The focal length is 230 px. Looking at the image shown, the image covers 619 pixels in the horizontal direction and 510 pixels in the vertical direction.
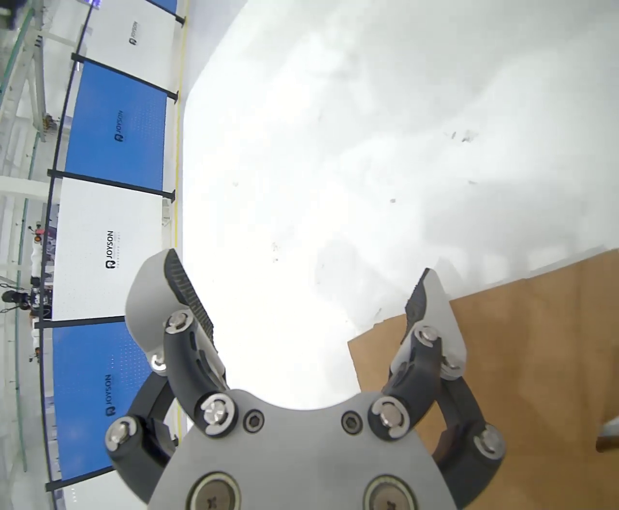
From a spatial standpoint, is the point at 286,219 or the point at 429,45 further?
the point at 286,219

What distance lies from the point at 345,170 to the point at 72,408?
2890 millimetres

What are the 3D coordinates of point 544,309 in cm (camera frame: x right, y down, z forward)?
(12.0, 2.4, 10.6)

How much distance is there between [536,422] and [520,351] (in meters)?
0.037

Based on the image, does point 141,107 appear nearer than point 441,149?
No

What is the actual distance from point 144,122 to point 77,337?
2371 millimetres

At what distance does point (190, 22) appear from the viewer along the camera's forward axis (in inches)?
109.31

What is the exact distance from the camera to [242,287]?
1.012ft

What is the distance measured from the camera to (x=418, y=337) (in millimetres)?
85

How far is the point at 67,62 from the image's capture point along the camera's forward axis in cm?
211.2

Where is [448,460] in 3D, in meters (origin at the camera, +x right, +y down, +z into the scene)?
(0.044, 0.059, 0.063)

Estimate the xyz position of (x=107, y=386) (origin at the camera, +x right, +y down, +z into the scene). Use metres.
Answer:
(-1.752, 1.133, 1.976)

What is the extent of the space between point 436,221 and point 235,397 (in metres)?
0.148

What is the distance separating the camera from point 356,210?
7.43 inches

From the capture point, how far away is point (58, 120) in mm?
2051

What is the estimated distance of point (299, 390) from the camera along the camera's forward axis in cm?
22.7

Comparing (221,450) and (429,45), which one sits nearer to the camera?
(221,450)

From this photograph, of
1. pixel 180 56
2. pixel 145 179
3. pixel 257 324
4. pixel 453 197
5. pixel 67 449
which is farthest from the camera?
pixel 180 56

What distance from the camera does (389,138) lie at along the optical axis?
170 millimetres

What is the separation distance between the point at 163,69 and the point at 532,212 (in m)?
4.132

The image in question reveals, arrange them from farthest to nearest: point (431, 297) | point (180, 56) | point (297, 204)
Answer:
point (180, 56), point (297, 204), point (431, 297)

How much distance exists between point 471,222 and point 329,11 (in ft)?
0.832

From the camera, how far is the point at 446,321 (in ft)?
0.305
